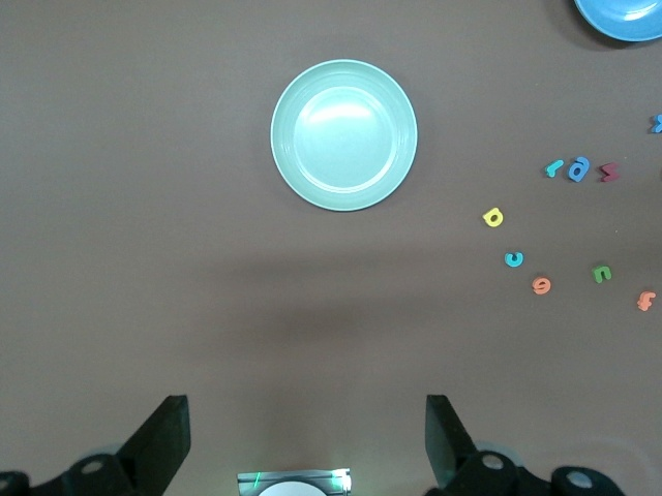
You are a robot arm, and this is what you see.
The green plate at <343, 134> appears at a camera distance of 55.6cm.
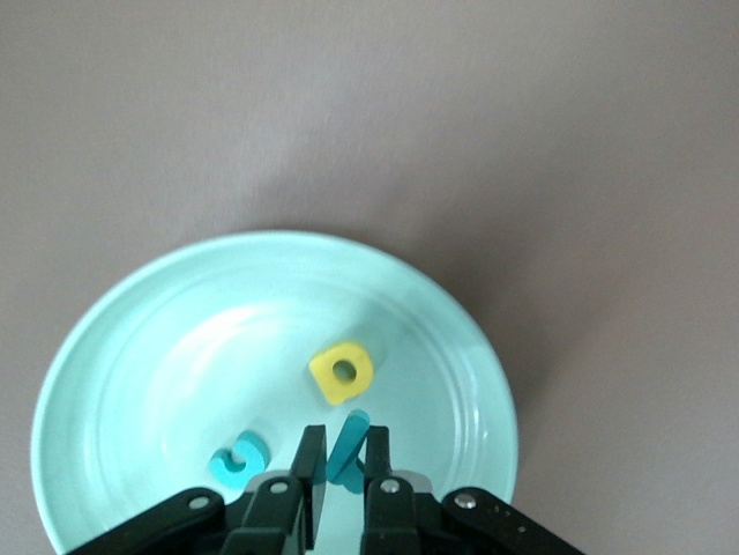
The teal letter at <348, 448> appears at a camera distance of 16.0cm.
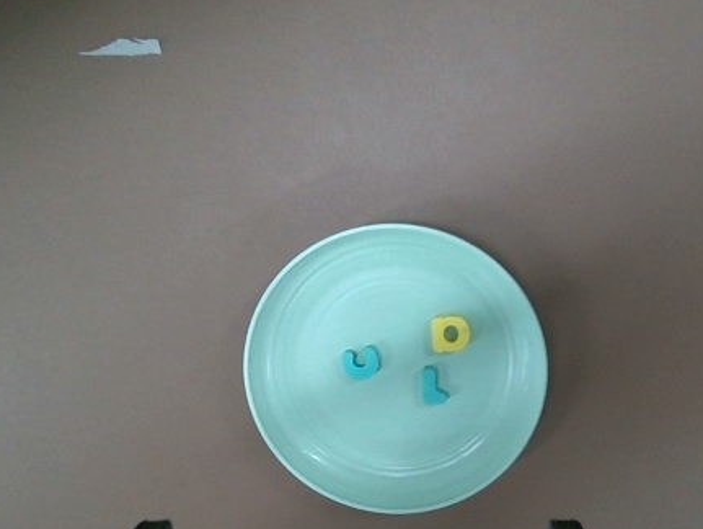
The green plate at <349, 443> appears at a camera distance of 43.7cm.
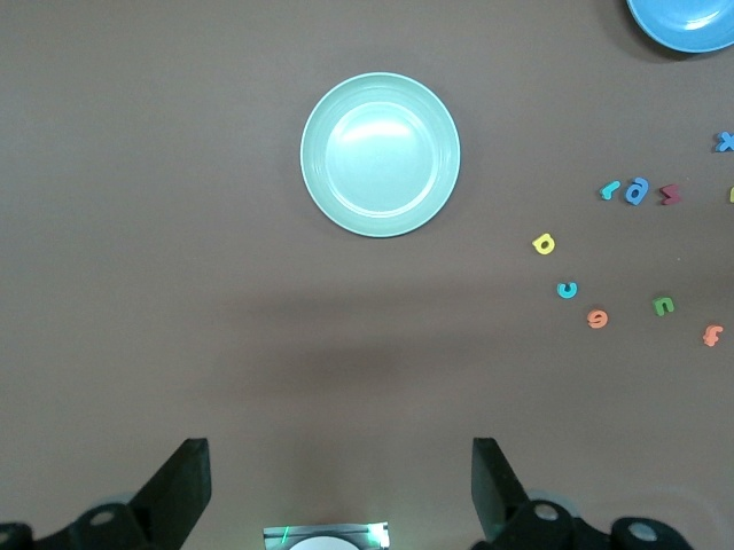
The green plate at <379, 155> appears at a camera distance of 56.6cm.
